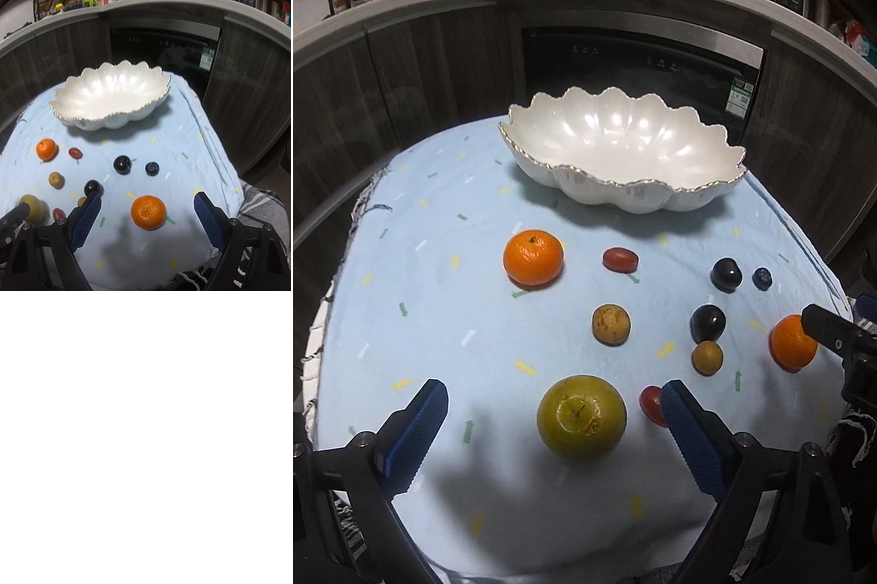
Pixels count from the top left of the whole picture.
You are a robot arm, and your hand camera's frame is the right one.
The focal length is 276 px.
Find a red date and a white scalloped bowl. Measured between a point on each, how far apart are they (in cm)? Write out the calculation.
Red date: pixel (620, 260), depth ≈ 21.5 cm
White scalloped bowl: pixel (647, 186), depth ≈ 18.4 cm
Offset in the image plane ≈ 5.4 cm
Depth offset = 21.5 − 18.4 = 3.1 cm
Total distance = √(offset in the image plane² + depth offset²) = √(5.4² + 3.1²) = 6.2 cm
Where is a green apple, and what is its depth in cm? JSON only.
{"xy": [581, 414], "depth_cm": 12.6}
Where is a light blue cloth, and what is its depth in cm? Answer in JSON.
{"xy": [449, 314], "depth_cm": 20.4}
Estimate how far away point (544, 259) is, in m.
0.20
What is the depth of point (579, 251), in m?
0.23
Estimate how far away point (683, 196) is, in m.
0.20
